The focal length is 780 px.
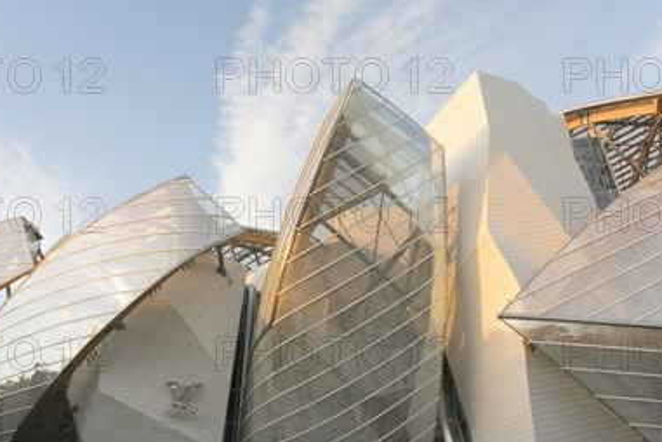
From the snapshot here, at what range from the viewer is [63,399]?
3214 cm

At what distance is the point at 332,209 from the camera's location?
2992 centimetres

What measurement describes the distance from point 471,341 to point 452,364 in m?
1.72

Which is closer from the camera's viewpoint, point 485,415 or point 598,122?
point 485,415

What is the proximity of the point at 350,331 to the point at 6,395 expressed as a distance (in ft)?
41.2

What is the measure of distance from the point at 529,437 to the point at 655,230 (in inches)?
323

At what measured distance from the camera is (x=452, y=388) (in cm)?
3048

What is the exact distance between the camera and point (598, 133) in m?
41.1

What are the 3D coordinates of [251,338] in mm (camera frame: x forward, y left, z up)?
(33947, 3455, -5101)

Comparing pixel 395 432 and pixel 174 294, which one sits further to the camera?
pixel 174 294

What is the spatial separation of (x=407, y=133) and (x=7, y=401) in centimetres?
1817

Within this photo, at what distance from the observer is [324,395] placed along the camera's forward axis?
28.2 metres

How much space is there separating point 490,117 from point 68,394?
20.8 m

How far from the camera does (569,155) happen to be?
33.9 meters

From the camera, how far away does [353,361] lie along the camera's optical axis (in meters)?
28.5

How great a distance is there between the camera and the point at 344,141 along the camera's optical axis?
30.7 meters

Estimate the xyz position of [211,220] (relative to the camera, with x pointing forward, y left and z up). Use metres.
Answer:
(33.23, 5.01, 0.02)

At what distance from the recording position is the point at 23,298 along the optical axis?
31.2 meters

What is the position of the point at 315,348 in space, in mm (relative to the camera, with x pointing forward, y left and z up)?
(28525, 568, -4693)

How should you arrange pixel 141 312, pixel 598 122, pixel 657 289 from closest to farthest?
pixel 657 289, pixel 141 312, pixel 598 122

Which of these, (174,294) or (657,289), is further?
(174,294)

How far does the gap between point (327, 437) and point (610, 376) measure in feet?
34.3

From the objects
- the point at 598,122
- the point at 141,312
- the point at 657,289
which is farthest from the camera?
the point at 598,122
